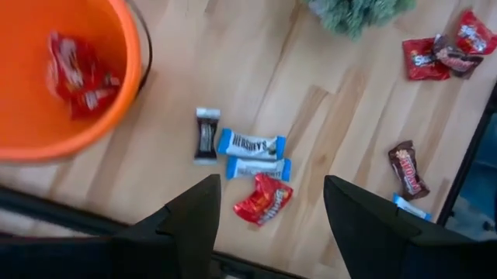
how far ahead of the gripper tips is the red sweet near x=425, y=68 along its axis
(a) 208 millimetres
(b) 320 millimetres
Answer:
b
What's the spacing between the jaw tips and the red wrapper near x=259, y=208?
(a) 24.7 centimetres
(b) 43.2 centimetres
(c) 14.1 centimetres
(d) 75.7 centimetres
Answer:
a
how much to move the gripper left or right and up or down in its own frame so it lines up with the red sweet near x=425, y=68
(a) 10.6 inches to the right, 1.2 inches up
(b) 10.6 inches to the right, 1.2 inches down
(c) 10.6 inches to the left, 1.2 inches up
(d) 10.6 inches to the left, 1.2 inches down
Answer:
a
